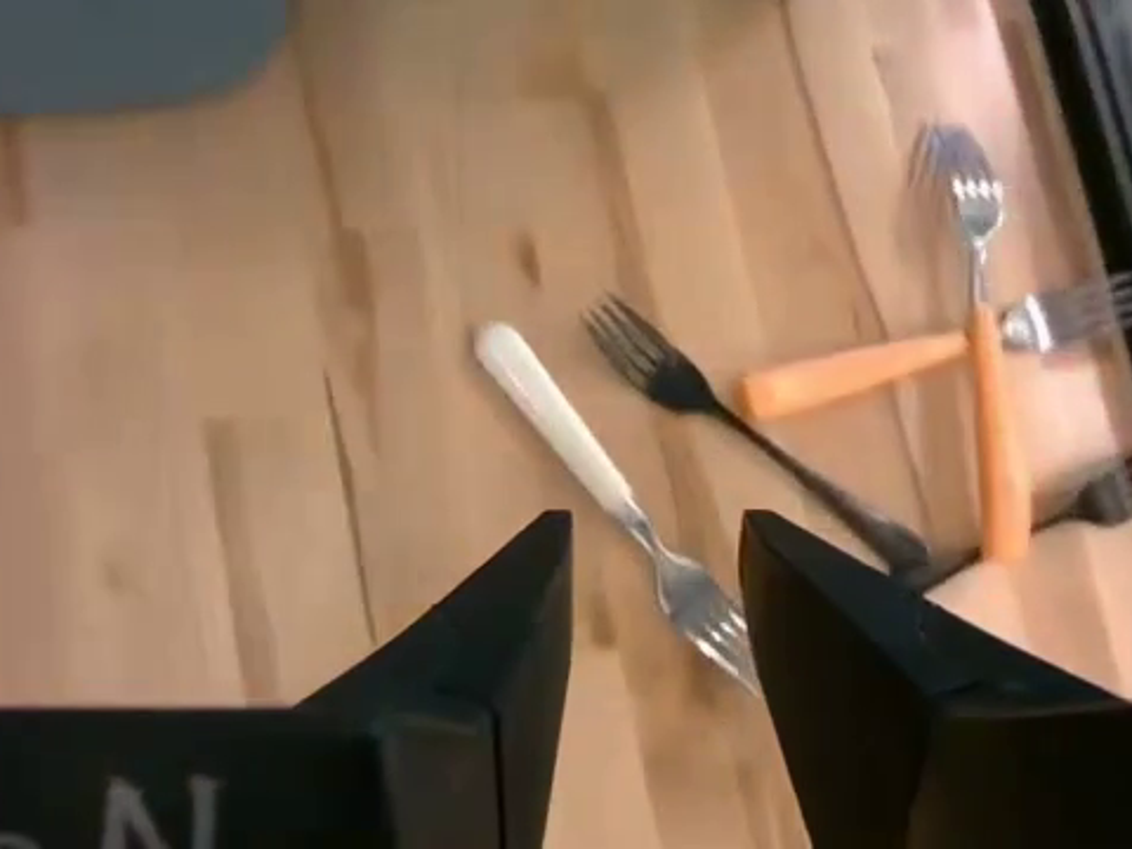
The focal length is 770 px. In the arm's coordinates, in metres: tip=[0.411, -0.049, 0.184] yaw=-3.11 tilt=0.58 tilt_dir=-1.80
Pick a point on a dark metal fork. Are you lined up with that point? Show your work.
Dark metal fork: at (1107, 503)
Where the gripper would land: (547, 572)
Gap right in the picture ≈ 0.246 m
Gap up in the picture ≈ 0.030 m
Picture right, in the arm's axes = (cos(yaw), sin(yaw)) = (cos(-3.11), sin(-3.11)) = (-1.000, -0.032)
Picture up, in the arm's axes = (-sin(yaw), cos(yaw)) = (0.032, -1.000)
Move = gap right × picture right + gap up × picture up = 0.246 × (-1.000, -0.032) + 0.030 × (0.032, -1.000) = (-0.245, -0.038) m
Goal = tip + move = (0.411, -0.049) + (-0.245, -0.038) = (0.166, -0.087) m
Length of the move = √((-0.245)² + (-0.038)²) = 0.248 m
Lined up (within 0.02 m)? 0.248 ≥ 0.02, so no
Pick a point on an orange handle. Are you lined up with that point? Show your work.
Orange handle: at (798, 387)
Where the gripper would land: (547, 572)
Gap right in the picture ≈ 0.099 m
Gap up in the picture ≈ 0.073 m
Picture right, in the arm's axes = (cos(yaw), sin(yaw)) = (cos(-3.11), sin(-3.11)) = (-1.000, -0.032)
Picture up, in the arm's axes = (-sin(yaw), cos(yaw)) = (0.032, -1.000)
Move = gap right × picture right + gap up × picture up = 0.099 × (-1.000, -0.032) + 0.073 × (0.032, -1.000) = (-0.097, -0.076) m
Goal = tip + move = (0.411, -0.049) + (-0.097, -0.076) = (0.314, -0.125) m
Length of the move = √((-0.097)² + (-0.076)²) = 0.123 m
Lined up (within 0.02 m)? 0.123 ≥ 0.02, so no
